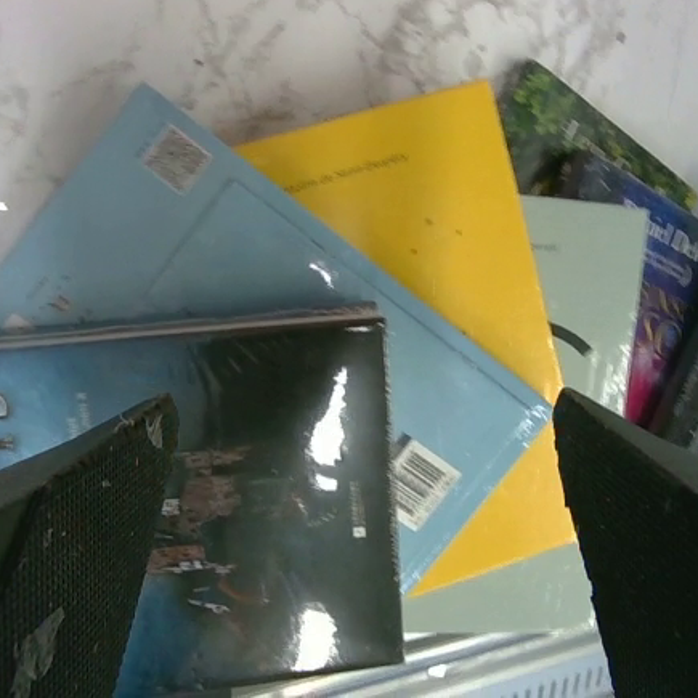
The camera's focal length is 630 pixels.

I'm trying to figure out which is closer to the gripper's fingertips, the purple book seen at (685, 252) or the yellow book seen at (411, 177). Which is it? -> the yellow book
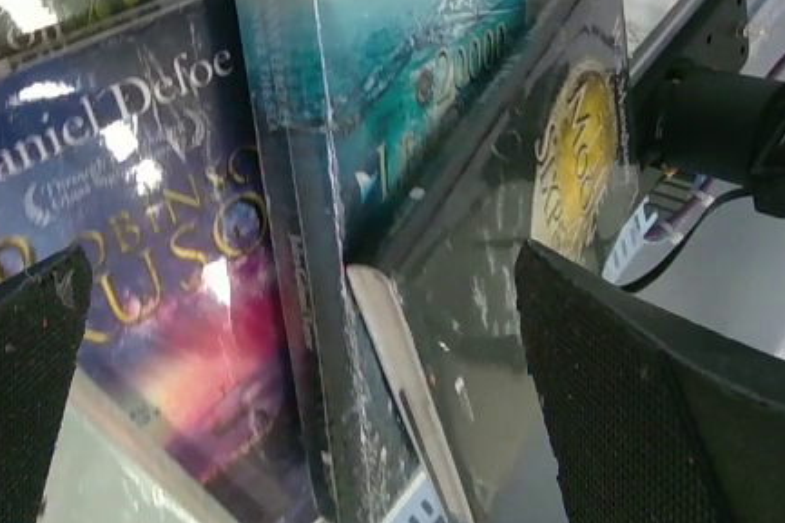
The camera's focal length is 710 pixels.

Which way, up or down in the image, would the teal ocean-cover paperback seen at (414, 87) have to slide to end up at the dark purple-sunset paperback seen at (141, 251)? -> down
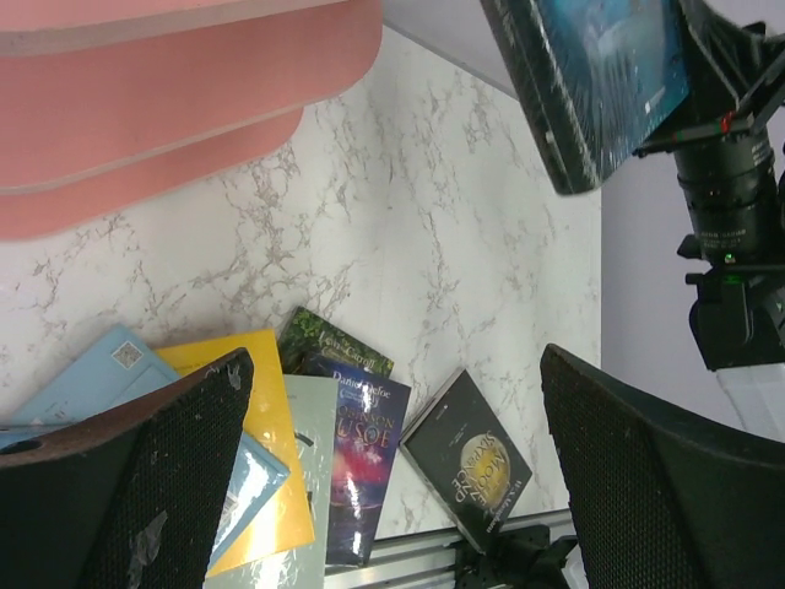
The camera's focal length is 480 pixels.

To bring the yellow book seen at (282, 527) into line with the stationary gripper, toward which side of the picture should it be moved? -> right
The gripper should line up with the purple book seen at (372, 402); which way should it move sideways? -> left
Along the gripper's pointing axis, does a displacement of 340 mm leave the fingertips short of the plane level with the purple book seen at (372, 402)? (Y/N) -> N
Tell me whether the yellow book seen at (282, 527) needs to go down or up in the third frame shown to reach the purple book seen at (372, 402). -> up
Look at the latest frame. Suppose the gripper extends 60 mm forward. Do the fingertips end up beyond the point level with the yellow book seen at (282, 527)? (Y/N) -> Y
